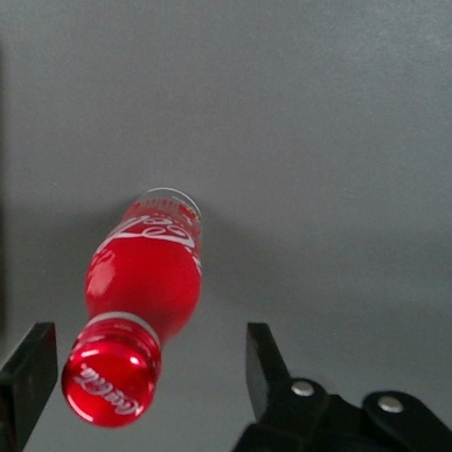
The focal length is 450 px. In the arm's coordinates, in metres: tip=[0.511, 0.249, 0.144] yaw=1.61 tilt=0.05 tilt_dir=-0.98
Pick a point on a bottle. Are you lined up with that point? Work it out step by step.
Bottle: at (143, 278)
Where the gripper would land: (145, 340)
Error right in the picture ~ -0.002 m
Error up in the picture ~ 0.014 m
Picture right, in the arm's axes = (cos(yaw), sin(yaw)) = (cos(1.61), sin(1.61)) = (-0.039, 0.999)
Picture up, in the arm's axes = (-sin(yaw), cos(yaw)) = (-0.999, -0.039)
Move = error right * picture right + error up * picture up = -0.002 * (-0.039, 0.999) + 0.014 * (-0.999, -0.039) = (-0.014, -0.003) m
Goal = tip + move = (0.511, 0.249) + (-0.014, -0.003) = (0.497, 0.246) m
Length of the move = sqrt((-0.014)**2 + (-0.003)**2) = 0.014 m
Lined up (within 0.02 m)? 0.014 < 0.02, so yes
